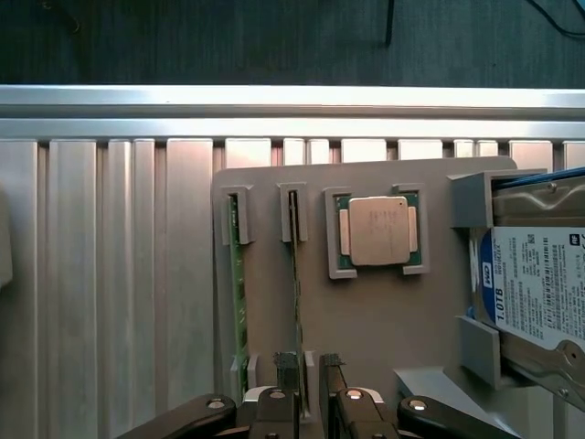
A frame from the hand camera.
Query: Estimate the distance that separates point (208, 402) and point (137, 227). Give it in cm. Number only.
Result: 17.6
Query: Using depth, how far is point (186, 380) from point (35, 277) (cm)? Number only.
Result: 12.5
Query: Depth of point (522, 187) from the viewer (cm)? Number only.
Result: 18.6
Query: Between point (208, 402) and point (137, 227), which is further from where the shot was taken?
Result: point (137, 227)
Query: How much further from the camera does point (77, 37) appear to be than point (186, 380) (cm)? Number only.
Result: 82.7
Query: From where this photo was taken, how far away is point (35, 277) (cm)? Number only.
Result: 24.3
